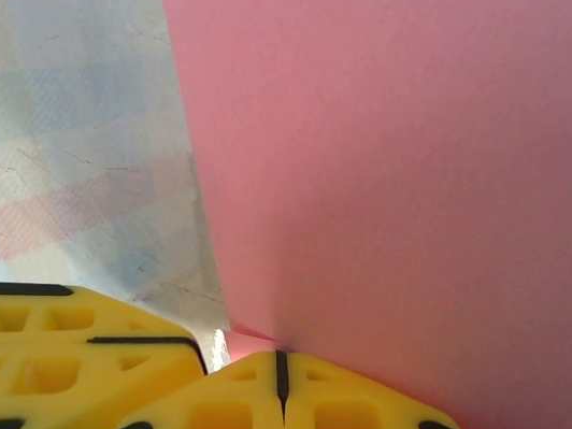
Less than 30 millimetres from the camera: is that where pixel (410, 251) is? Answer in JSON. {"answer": false}
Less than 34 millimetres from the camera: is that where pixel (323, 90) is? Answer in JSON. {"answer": false}
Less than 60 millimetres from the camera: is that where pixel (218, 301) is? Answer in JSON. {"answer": false}
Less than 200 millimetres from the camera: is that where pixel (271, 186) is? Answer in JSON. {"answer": true}
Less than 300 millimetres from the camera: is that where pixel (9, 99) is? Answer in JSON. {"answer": true}
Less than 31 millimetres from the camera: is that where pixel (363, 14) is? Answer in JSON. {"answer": false}
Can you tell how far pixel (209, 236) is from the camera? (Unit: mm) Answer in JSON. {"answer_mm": 96}
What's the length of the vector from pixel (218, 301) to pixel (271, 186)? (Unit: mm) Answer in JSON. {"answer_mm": 41}
